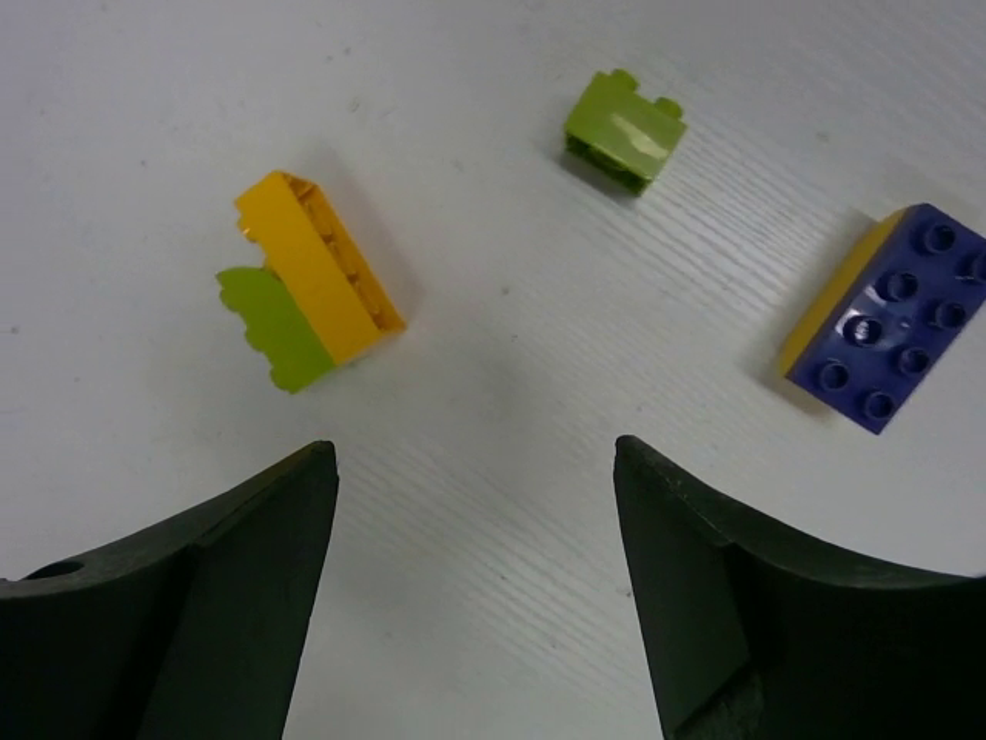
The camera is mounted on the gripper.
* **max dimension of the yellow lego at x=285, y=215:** 0.063 m
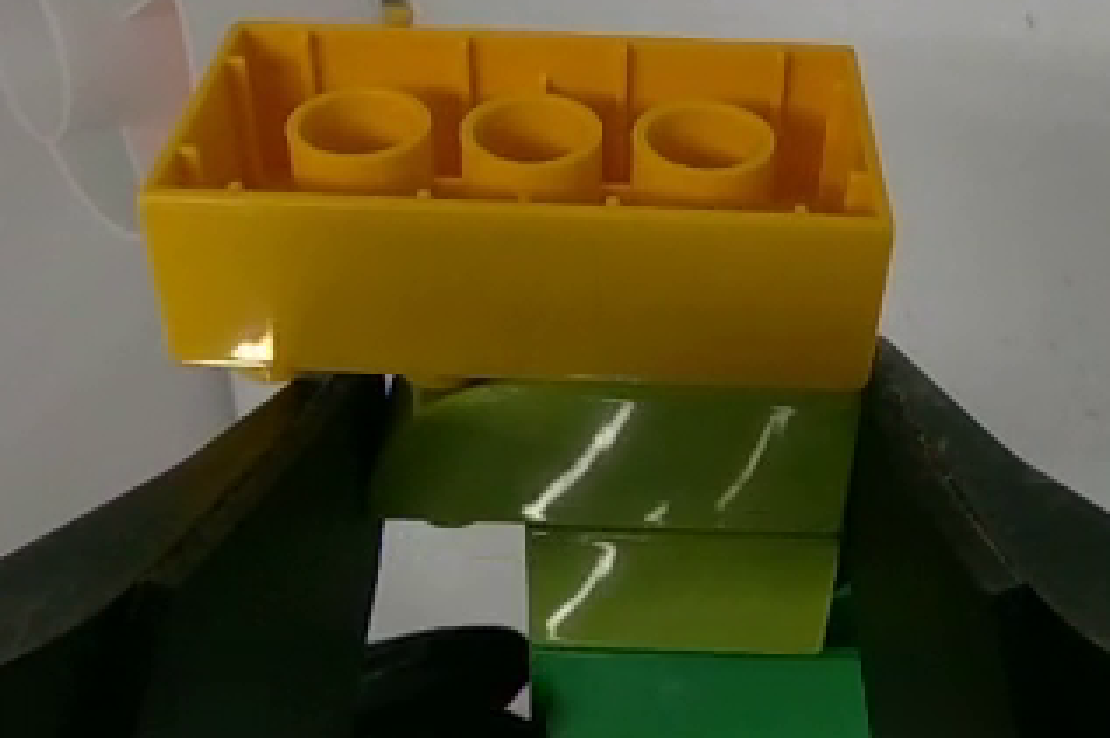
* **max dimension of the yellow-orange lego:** 0.063 m
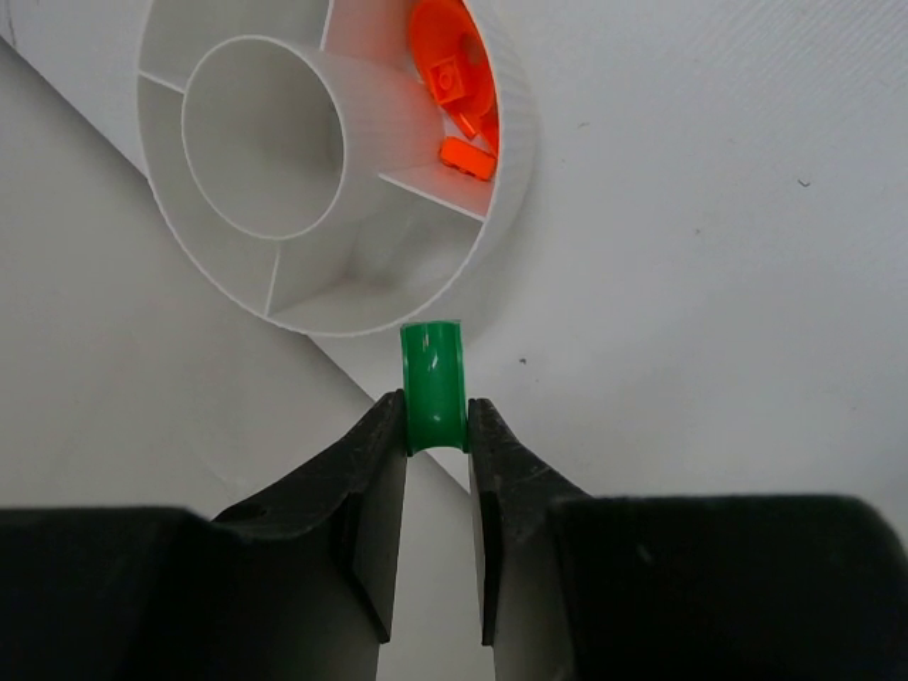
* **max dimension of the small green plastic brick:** 0.032 m
